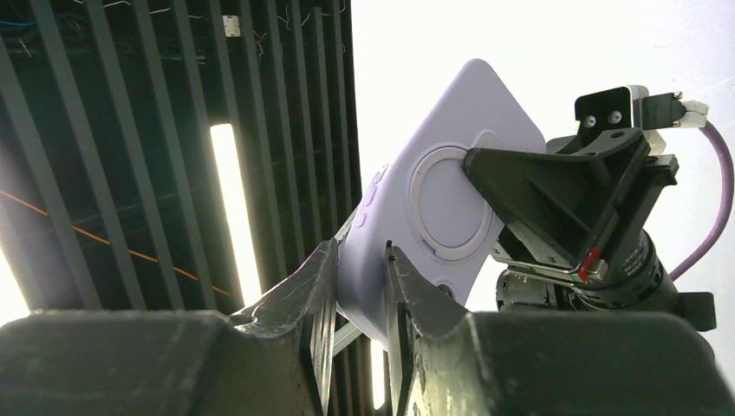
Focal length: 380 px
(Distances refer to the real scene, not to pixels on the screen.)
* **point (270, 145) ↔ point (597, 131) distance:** 80.0 in
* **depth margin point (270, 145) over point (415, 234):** 77.7 in
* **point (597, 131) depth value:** 10.6 in
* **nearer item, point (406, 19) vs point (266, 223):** point (406, 19)
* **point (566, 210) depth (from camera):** 8.0 in
